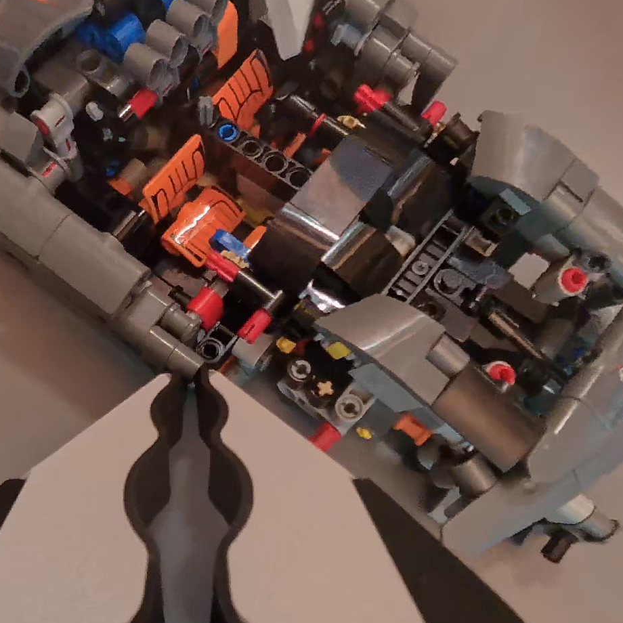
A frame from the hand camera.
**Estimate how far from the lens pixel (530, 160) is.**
roughly 0.159 m

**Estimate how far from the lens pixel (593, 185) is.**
roughly 0.164 m

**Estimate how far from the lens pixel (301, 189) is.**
roughly 0.151 m

